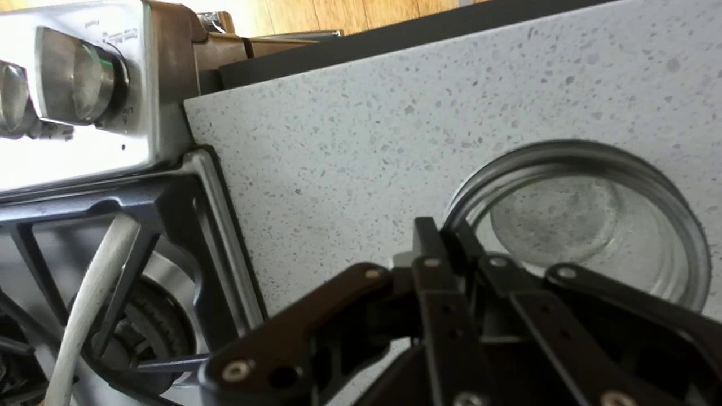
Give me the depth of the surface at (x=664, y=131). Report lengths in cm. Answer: It's roughly 19.3 cm from the lens.
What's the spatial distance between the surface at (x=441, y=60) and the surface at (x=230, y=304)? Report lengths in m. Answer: They're about 0.206 m apart.
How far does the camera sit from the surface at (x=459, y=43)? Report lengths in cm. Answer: The camera is 20.7 cm from the surface at (x=459, y=43).
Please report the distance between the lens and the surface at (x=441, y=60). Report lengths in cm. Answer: The camera is 21.2 cm from the surface at (x=441, y=60).
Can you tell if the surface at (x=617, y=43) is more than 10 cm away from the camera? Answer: yes
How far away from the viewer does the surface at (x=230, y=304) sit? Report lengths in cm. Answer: Depth: 28.3 cm.
